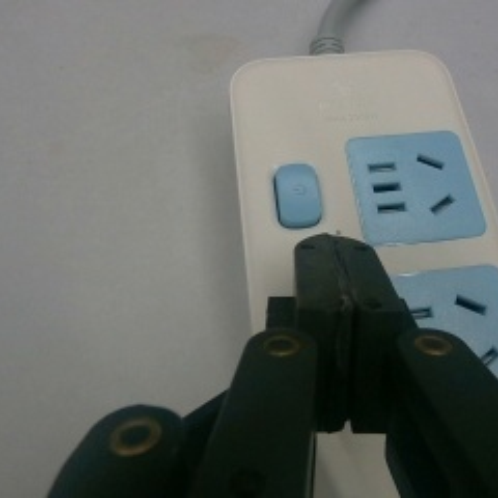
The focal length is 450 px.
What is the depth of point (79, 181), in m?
0.153
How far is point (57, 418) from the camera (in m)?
0.126
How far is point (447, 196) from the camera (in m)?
0.123
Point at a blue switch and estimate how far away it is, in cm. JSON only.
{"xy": [297, 194], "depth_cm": 12.0}
